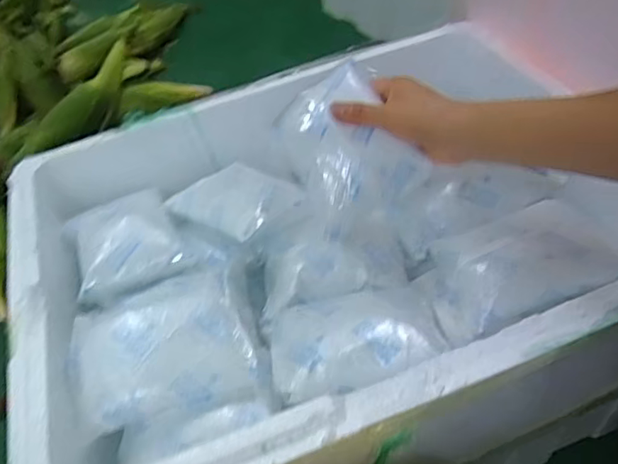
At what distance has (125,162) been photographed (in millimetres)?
665

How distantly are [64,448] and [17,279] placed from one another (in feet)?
0.527

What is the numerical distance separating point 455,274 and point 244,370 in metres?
0.214

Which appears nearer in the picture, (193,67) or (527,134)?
(527,134)

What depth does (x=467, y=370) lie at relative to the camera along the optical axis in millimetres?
397

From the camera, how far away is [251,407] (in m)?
0.452

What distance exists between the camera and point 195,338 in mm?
466

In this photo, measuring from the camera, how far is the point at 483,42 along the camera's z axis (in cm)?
67.2

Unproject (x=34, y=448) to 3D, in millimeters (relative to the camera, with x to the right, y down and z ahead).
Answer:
(-189, 149, 387)

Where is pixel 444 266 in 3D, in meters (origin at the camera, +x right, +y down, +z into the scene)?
(0.134, 0.034, 0.552)

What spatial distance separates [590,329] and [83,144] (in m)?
0.548

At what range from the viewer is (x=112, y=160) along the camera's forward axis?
0.659 meters

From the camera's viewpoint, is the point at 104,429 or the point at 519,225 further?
the point at 519,225

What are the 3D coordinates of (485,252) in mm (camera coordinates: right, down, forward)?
(163, 19, 518)

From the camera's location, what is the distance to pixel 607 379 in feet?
1.652

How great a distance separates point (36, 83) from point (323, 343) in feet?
3.109

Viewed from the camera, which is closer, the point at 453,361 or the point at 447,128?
the point at 453,361

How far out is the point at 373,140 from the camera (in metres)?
0.524

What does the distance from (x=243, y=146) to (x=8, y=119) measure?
0.691 m

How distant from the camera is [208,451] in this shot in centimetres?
37.4

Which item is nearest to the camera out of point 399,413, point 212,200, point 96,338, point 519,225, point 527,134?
point 399,413

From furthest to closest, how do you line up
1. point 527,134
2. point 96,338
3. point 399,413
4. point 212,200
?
point 212,200 → point 96,338 → point 527,134 → point 399,413

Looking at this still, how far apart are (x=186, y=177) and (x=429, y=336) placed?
1.223 feet
